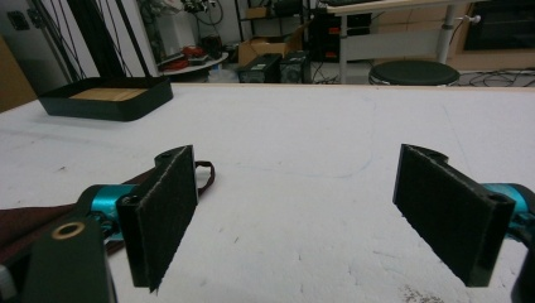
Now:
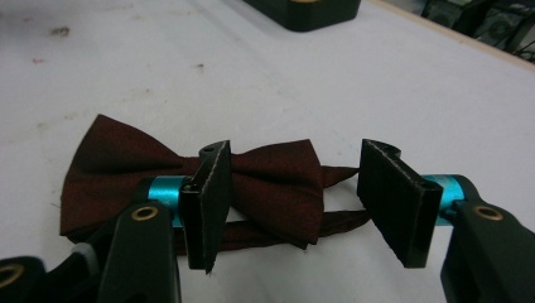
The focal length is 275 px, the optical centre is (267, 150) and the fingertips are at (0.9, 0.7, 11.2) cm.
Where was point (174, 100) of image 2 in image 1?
[50, 196]
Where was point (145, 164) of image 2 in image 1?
[45, 221]
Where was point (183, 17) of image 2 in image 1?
[27, 146]
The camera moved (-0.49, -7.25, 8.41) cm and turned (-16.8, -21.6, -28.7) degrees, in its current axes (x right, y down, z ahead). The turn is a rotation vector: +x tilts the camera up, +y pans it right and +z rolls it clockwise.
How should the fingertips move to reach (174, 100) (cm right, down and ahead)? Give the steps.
In image 1: (50, 196)
Lens distortion: small
Without the rotation = (50, 196) rotated by (16.8, 21.6, 28.7) degrees = (199, 45)
Shift in y = 45 − 100 = -55 px
Pixels from centre = 45 − 150 = -105 px
Depth = (focal length × move down − pixels from centre × move ahead) / shift = (275 × (-7.25) − (-105) × 8.41) / (-55) = (-1993.75 − (-883.05)) / (-55) = -1110.7 / (-55) = 20.2 cm
Right of the camera = (x − centre x) × depth / focal length = (174 − 267) × 20.2 / 275 = -6.8 cm
Down from the camera = (y − centre y) × depth / focal length = (100 − 150) × 20.2 / 275 = -3.7 cm
From the fingertips = (right, down, depth) − fingertips = (-6.8, -3.7, 20.2) − (0.9, 0.7, 11.2) = (-7.7, -4.4, 9.0) cm
Would the fingertips close on that exact spot? no
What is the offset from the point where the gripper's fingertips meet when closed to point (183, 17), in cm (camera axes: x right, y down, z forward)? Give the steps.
In image 1: (27, 146)
Lens distortion: small
Without the rotation = (27, 146) rotated by (16.8, 21.6, 28.7) degrees = (198, -6)
Shift in y = -6 − 17 = -23 px
Pixels from centre = -6 − 150 = -156 px
Depth = (focal length × move down − pixels from centre × move ahead) / shift = (275 × (-7.25) − (-156) × 8.41) / (-23) = (-1993.75 − (-1311.96)) / (-23) = -681.79 / (-23) = 29.6 cm
Right of the camera ≈ -9.1 cm
Down from the camera ≈ -14.5 cm
From the fingertips = (right, down, depth) − fingertips = (-9.1, -14.5, 29.6) − (0.9, 0.7, 11.2) = (-10.0, -15.2, 18.4) cm
Would the fingertips close on that exact spot? no
